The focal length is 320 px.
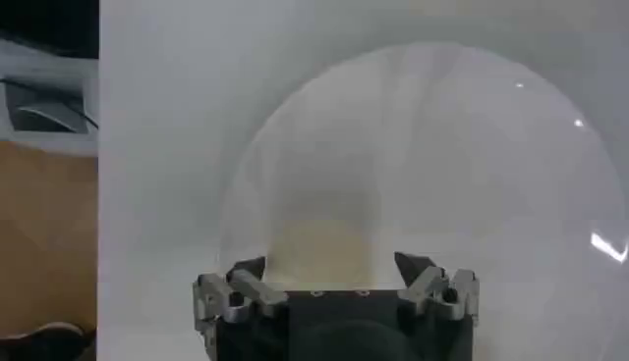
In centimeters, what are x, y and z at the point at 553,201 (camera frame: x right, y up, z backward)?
(19.2, -1.3, -25.7)

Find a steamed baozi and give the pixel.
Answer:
(319, 252)

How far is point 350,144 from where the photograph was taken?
0.245 m

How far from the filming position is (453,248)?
0.256m

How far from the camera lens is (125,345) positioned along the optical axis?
0.828 feet

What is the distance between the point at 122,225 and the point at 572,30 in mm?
388

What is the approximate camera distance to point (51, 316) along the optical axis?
90.9 centimetres

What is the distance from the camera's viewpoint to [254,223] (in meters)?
0.246

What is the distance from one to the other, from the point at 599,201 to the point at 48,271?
1.208 metres

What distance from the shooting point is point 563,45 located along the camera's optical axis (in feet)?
0.830

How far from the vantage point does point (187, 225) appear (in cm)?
25.0

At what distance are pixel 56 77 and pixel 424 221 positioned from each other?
0.877m

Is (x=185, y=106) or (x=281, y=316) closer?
(x=281, y=316)

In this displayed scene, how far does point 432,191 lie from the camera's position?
0.828ft

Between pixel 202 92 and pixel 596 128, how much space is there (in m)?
0.316

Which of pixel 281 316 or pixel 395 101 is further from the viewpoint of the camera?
pixel 395 101

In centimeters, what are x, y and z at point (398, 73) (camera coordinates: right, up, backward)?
(5.9, 8.1, -23.2)
